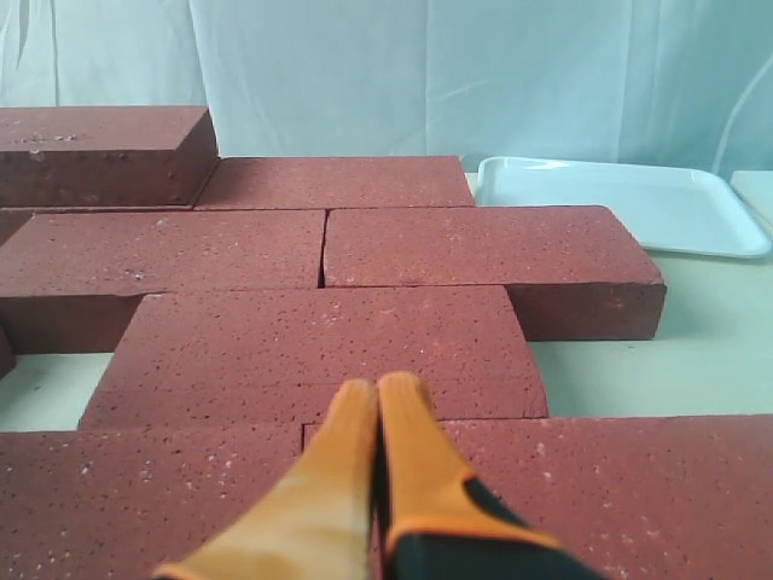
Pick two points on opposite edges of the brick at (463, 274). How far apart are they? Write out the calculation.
Physical size ≈ 23.2 cm
Edge pixels: (325, 276), (658, 272)
Size in pixels = √((658 - 325)² + (276 - 272)²) = 333 px
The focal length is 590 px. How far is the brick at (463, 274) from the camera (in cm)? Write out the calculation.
Distance = focal length × physical size / size in pixels = 590 × 23.2 / 333 = 41.1 cm
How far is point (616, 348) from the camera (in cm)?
42.4
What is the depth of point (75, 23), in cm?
61.4
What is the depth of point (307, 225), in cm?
47.1
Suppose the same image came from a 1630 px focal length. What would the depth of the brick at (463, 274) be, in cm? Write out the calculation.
Distance = focal length × physical size / size in pixels = 1630 × 23.2 / 333 = 113.6 cm
